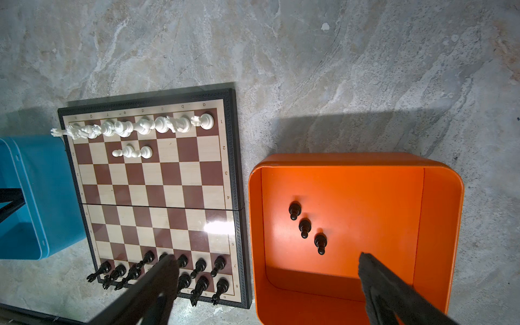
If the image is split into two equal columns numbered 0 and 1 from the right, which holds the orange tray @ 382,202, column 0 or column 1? column 0
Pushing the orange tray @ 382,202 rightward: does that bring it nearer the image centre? no
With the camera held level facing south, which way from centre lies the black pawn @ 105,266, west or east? east
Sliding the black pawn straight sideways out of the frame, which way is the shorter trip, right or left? left
